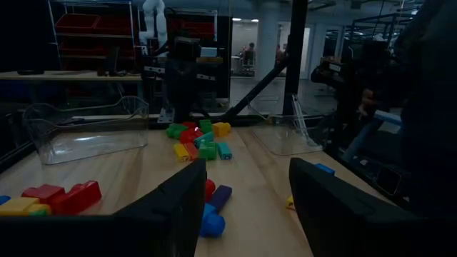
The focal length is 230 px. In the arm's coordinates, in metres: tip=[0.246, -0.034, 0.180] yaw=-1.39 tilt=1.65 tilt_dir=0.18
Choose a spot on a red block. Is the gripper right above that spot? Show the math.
Red block: at (73, 202)
Where the gripper would land: below the image
Gap right in the image ≈ -0.245 m
Gap up in the image ≈ 0.205 m
Image right, in the arm's axes = (cos(yaw), sin(yaw)) = (cos(-1.39), sin(-1.39)) = (0.180, -0.984)
Image up, in the arm's axes = (-sin(yaw), cos(yaw)) = (0.984, 0.180)
Move = gap right · image right + gap up · image up = -0.245 · (0.180, -0.984) + 0.205 · (0.984, 0.180) = (0.158, 0.278) m
Goal = tip + move = (0.246, -0.034) + (0.158, 0.278) = (0.404, 0.244) m
Length of the move = √(0.158² + 0.278²) = 0.320 m
Lined up (within 0.02 m)? 0.320 ≥ 0.02, so no
